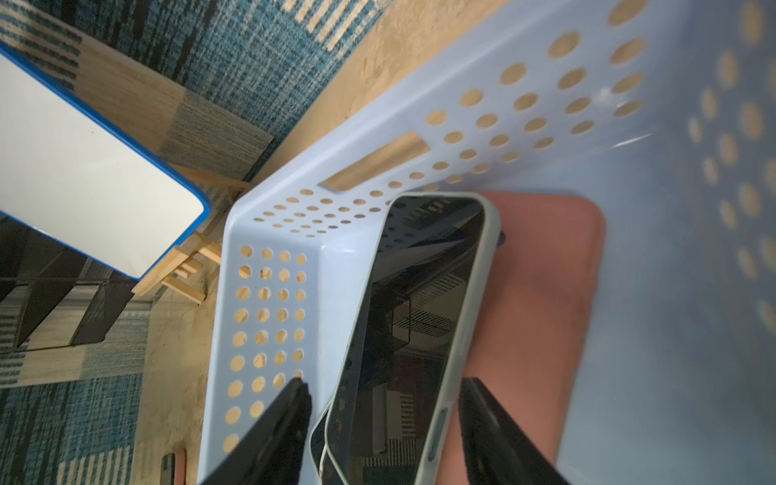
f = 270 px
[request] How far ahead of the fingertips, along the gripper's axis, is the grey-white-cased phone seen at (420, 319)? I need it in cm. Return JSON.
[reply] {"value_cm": 4.9}
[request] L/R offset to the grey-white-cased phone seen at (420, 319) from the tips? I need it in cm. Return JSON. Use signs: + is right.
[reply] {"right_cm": 1.8}
